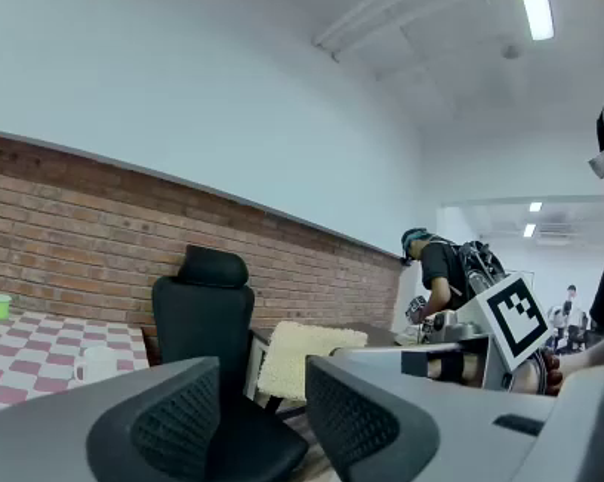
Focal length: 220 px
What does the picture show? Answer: A gripper's two dark jaws are in front of a black office chair in a room with a brick and white wall, with a checkered surface on the left and people working on the right.
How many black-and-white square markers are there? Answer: There is one black-and-white square marker.
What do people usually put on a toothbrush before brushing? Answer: Toothpaste.
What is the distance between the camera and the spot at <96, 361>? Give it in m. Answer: 0.373 m
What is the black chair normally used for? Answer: It is normally used for sitting on, such as at a desk.
